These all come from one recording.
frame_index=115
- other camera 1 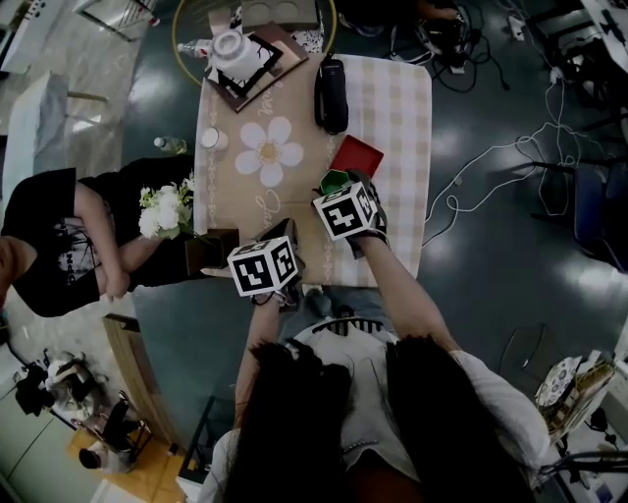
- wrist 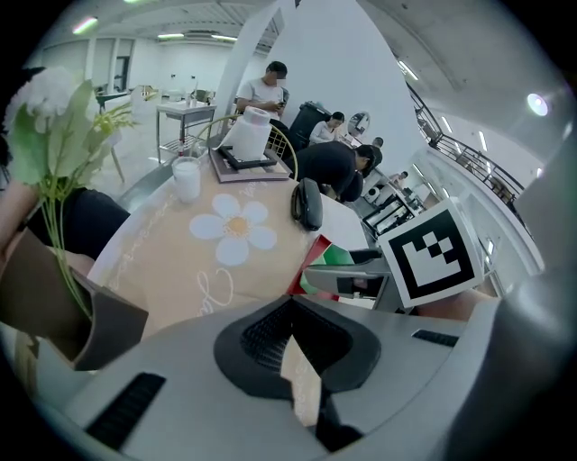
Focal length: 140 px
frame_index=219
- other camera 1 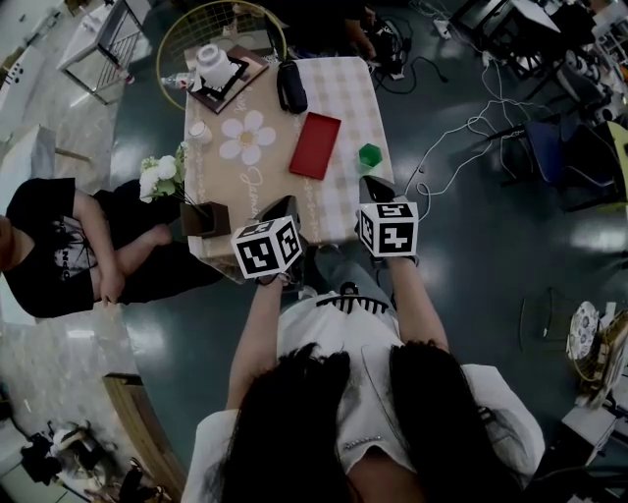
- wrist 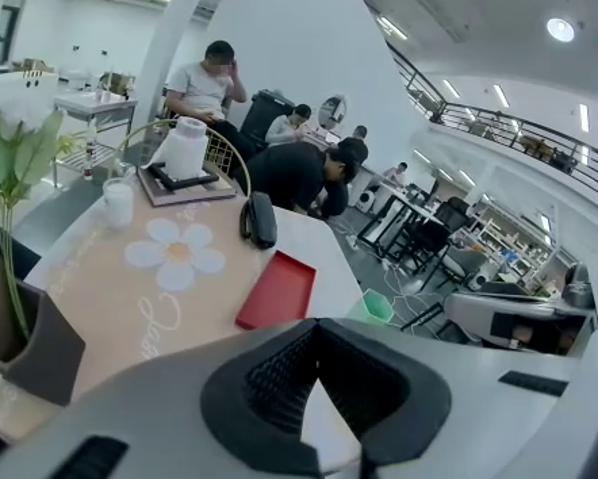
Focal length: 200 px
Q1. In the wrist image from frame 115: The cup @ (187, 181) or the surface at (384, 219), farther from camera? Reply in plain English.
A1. From the camera's viewpoint, the farther of the cup @ (187, 181) and the surface at (384, 219) is the surface at (384, 219).

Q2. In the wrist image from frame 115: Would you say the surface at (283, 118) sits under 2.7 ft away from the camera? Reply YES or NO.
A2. NO

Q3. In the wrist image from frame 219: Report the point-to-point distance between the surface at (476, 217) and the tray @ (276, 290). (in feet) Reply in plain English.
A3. The distance from the surface at (476, 217) to the tray @ (276, 290) is 16.2 ft.

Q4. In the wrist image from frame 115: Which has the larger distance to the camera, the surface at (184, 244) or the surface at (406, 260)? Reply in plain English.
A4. Of the surface at (184, 244) and the surface at (406, 260), the one farther from the camera is the surface at (184, 244).

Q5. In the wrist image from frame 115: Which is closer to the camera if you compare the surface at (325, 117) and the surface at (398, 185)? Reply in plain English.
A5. Between the surface at (325, 117) and the surface at (398, 185), the lens is nearest to the surface at (325, 117).

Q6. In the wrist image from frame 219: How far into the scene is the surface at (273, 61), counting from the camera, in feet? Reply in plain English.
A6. The surface at (273, 61) has a depth from the camera of 7.1 ft.

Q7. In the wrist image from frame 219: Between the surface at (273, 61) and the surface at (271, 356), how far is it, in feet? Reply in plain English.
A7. The 3D distance between the surface at (271, 356) and the surface at (273, 61) comes to 10.5 ft.

